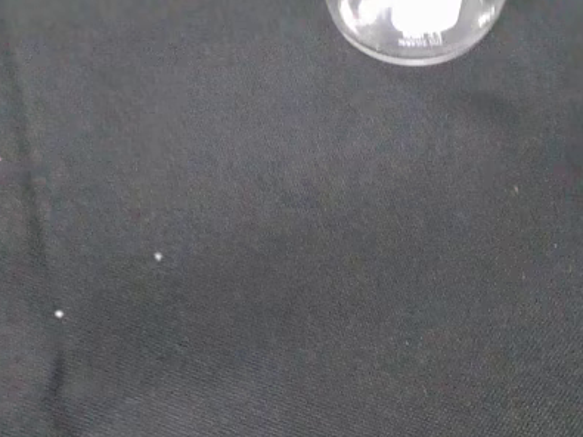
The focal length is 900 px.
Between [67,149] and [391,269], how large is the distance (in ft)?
0.289

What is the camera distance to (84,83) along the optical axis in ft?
0.793

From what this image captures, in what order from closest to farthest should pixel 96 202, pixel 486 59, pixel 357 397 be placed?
pixel 357 397
pixel 96 202
pixel 486 59

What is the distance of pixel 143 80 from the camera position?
0.794 feet

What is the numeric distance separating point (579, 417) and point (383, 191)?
7.0cm

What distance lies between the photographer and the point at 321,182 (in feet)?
0.745

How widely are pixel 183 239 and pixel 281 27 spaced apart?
0.071 m

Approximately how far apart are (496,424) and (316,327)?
0.148 ft

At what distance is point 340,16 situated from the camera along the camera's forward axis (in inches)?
9.68

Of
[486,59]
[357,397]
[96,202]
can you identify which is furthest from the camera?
[486,59]

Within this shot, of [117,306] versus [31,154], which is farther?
[31,154]

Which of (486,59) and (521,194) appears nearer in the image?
(521,194)

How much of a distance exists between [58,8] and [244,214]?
8.5 centimetres

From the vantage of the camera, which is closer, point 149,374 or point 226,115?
point 149,374

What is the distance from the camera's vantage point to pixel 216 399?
19.9cm

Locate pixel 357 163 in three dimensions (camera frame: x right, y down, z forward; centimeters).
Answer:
(1.7, -1.4, 23.0)

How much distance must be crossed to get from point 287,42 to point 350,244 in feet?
0.212

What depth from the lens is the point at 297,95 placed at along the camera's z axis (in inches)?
9.46

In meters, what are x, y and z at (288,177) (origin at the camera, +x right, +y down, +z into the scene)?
(-0.001, -0.010, 0.228)

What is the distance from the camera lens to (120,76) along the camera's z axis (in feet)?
0.796

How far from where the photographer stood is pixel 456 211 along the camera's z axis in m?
0.223

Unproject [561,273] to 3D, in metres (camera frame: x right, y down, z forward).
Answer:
(0.064, 0.013, 0.215)

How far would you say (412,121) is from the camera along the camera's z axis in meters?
0.236
